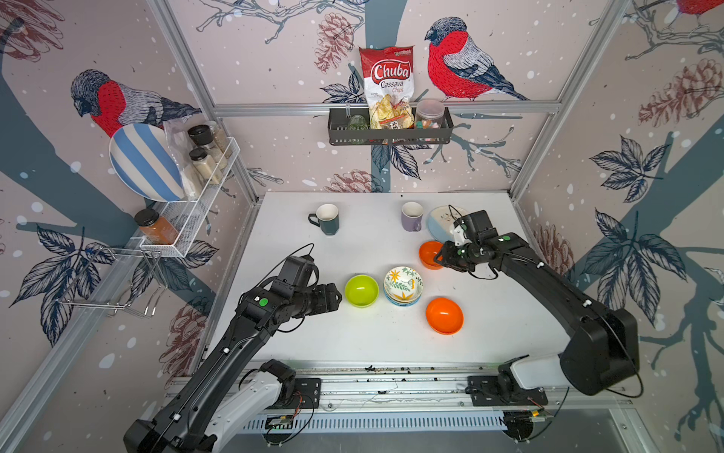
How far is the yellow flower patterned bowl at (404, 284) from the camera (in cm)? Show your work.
True span ≈ 12.0 cm
Endpoints: (390, 270), (417, 297)
Apparent span = √((417 - 390)² + (297 - 270)²) = 38 px
Focal length ≈ 270 px
Distance = focal length · true span / apparent span = 270 · 12.0 / 38 = 85.3 cm
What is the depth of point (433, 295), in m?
0.937
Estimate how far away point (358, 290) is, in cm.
91.1
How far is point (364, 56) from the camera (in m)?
0.780
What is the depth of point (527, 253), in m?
0.563
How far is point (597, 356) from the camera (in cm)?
41.2
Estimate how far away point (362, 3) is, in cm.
75.5
